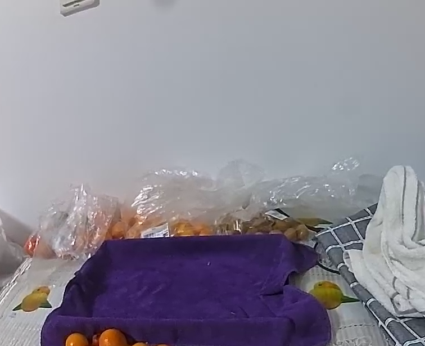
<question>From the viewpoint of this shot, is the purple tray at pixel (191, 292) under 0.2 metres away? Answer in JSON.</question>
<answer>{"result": false}</answer>
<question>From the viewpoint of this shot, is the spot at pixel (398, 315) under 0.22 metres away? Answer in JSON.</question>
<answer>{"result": false}</answer>
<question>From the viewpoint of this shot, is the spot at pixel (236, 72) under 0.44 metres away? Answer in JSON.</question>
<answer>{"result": false}</answer>
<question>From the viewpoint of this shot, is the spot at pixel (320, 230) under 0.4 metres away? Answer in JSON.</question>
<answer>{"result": false}</answer>
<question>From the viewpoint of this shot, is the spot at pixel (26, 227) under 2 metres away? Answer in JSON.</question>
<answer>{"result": true}</answer>
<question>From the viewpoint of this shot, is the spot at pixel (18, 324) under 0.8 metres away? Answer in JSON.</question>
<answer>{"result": true}</answer>
